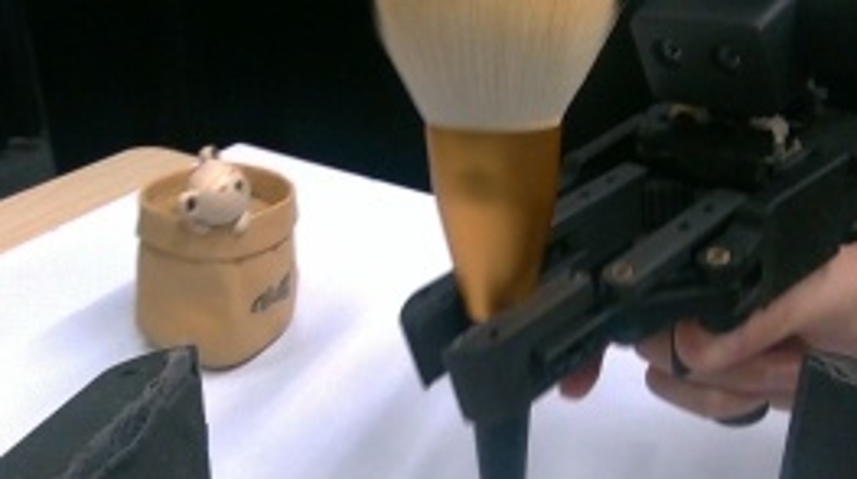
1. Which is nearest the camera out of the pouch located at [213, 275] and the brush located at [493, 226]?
Pretty sure it's the brush.
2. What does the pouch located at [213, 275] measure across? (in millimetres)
Somewhere near 73 millimetres.
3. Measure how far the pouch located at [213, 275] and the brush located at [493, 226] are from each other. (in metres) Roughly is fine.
Straight line: 0.20 metres.
